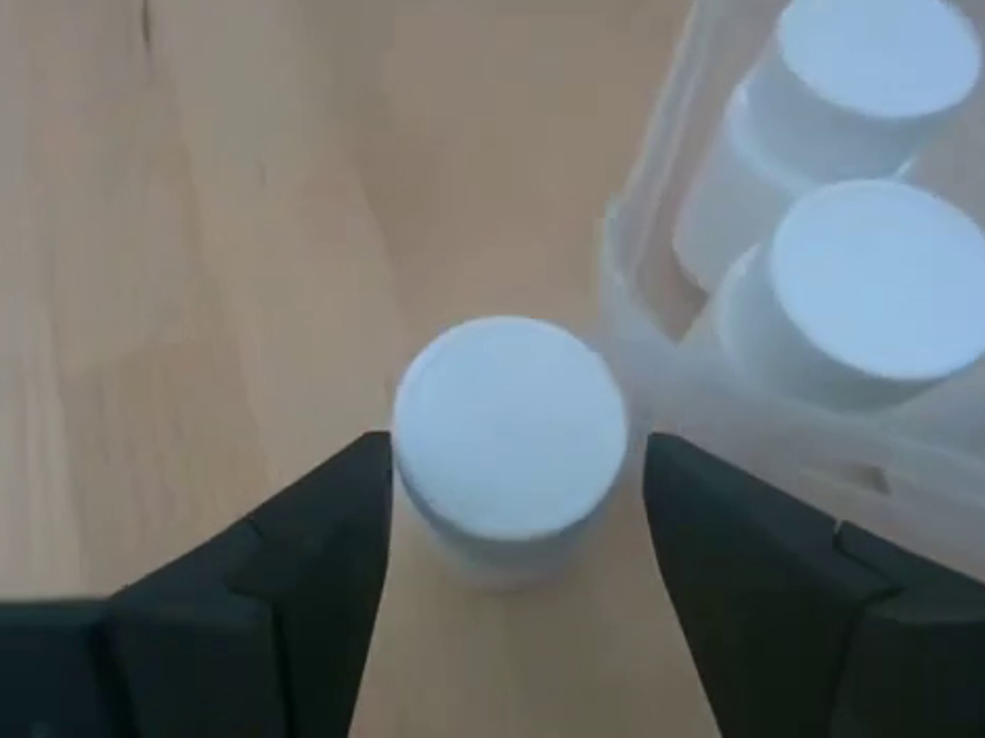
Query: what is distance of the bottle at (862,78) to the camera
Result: ~4.9 inches
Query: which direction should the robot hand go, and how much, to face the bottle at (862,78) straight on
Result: right: 2.5 inches / up: 2.4 inches
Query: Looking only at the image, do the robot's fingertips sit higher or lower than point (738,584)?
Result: higher
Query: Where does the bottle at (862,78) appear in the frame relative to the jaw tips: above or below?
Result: above
